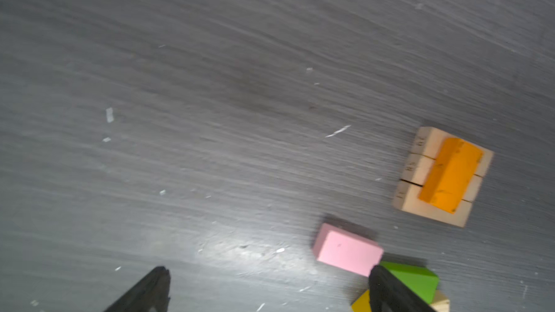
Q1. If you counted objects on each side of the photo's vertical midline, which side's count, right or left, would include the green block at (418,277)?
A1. Right

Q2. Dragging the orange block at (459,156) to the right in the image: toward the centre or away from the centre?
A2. Away from the centre

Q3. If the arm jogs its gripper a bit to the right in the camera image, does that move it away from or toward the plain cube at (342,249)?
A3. Toward

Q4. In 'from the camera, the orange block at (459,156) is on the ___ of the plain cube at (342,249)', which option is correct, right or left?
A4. Right

